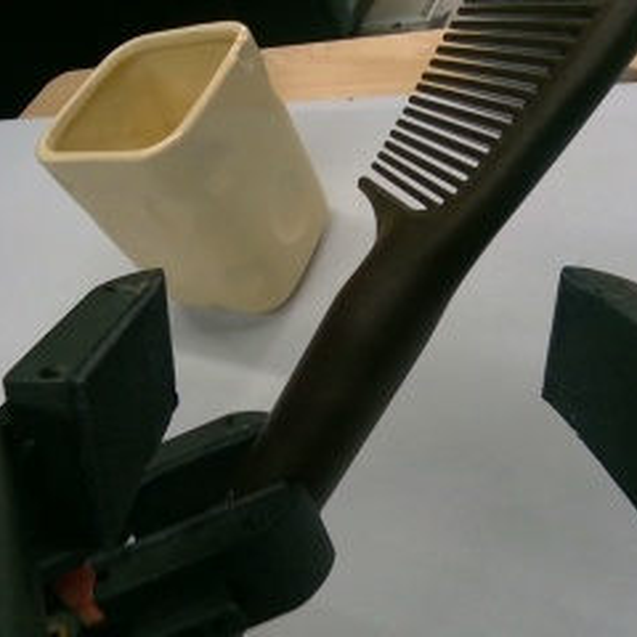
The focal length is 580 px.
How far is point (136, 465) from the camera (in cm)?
8.5
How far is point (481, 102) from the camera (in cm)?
10.8
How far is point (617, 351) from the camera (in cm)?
8.6
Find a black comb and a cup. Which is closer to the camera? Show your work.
Black comb: at (534, 57), depth ≈ 10.2 cm
Cup: at (171, 149), depth ≈ 20.6 cm
Compare the depths: 10.2 < 20.6
Closer to the camera: black comb
